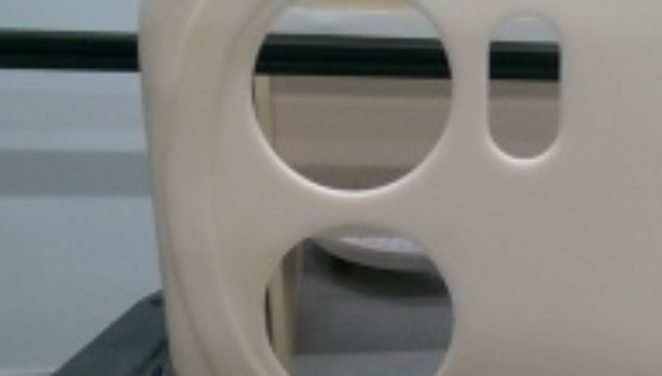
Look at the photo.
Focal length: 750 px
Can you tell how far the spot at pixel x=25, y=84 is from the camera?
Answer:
Approx. 1.266 m
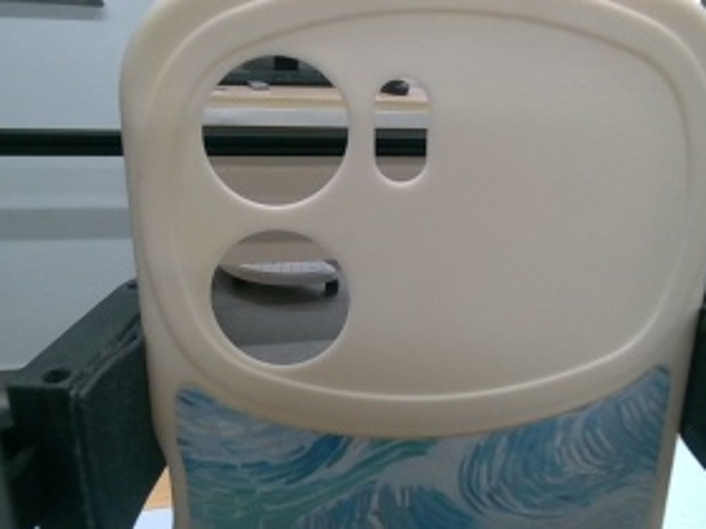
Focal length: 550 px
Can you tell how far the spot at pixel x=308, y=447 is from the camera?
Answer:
Approx. 0.074 m
